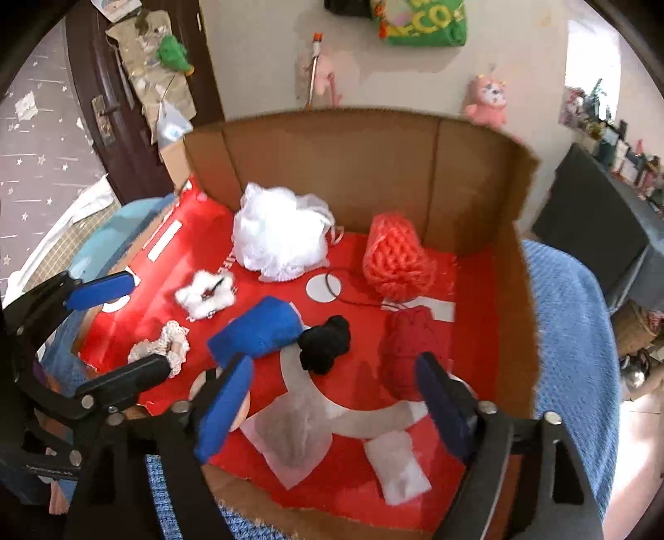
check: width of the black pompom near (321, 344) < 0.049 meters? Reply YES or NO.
YES

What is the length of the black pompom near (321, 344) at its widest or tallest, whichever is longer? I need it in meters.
0.039 meters

